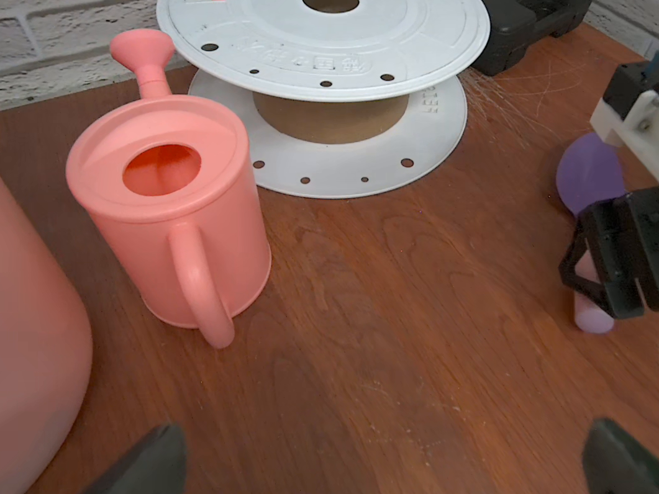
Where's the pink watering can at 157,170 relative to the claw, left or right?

Confirmed: left.

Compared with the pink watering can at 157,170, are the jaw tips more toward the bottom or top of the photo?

The jaw tips are closer to the bottom edge than the pink watering can at 157,170.

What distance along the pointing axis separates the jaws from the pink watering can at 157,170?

16.1 cm forward.

